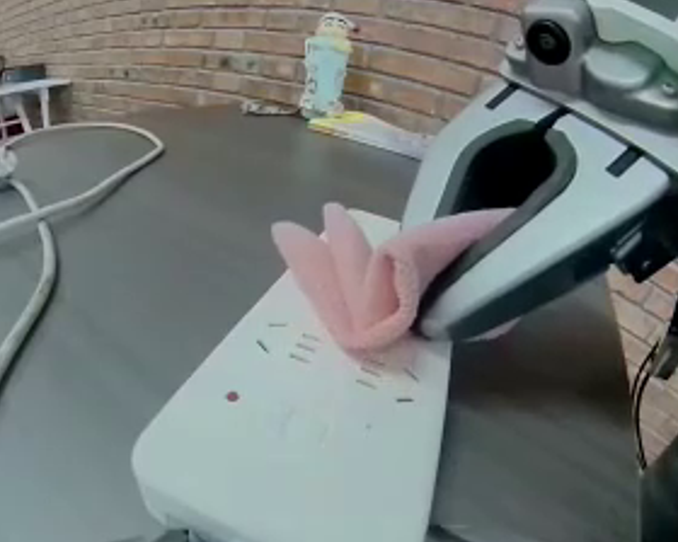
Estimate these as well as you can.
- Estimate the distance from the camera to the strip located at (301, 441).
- 96 mm
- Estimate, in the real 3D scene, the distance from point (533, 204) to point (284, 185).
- 291 mm
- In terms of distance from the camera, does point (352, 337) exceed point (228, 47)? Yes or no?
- no
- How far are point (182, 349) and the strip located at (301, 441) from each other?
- 87 mm
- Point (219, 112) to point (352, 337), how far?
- 752 mm
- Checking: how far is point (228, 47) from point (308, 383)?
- 1157 mm
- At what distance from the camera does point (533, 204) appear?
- 127 mm
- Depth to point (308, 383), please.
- 116 mm
